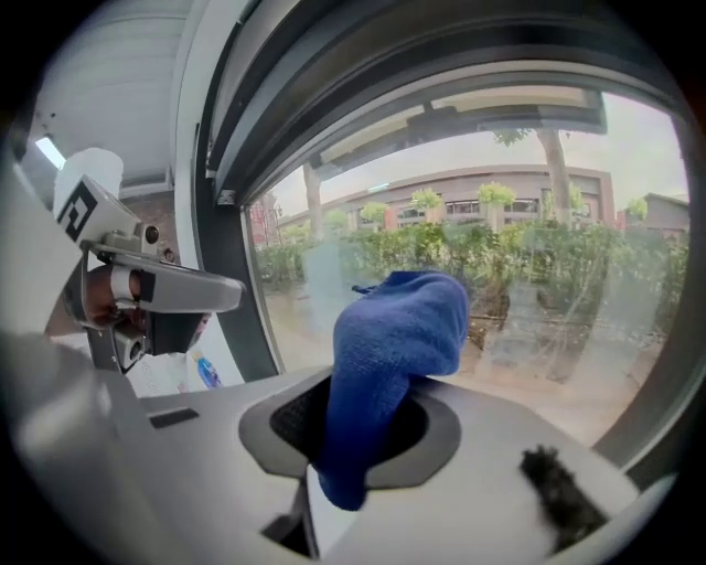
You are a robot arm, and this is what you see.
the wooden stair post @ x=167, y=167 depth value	Not in this picture
dark frame post (x, y)	x=256, y=344
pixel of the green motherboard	Not in the image
